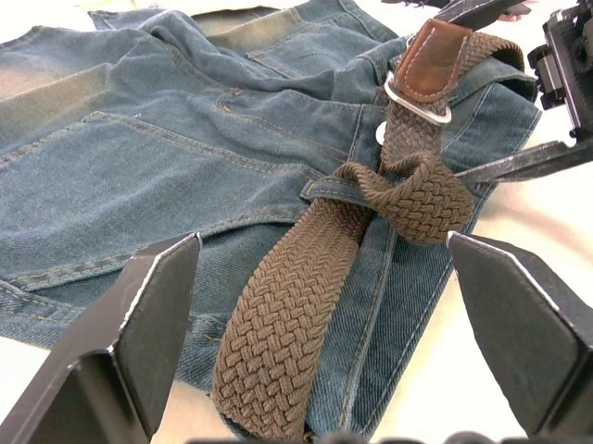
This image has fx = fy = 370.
what's the gap in depth from the braided belt at (306, 305) to pixel (387, 303)
Give it in cm. Number only. -> 2.9
From this vantage point, how far off is pixel (242, 17), in cm? Number only. -> 45.0
What's the depth of pixel (67, 94) in this frame, in cm? Number only. -> 27.8
Length of the straight line joining pixel (387, 303) and pixel (139, 154), in cm? Number only. -> 17.8
How far is pixel (40, 292) from me, looking through this camera, in cm? Number only. -> 15.7
Looking at this photo, is pixel (547, 167) or pixel (139, 154) farther from where the picture was taken? -> pixel (139, 154)
Guess how far pixel (208, 108) is from the lens. Give it in cm. Number only. -> 26.7
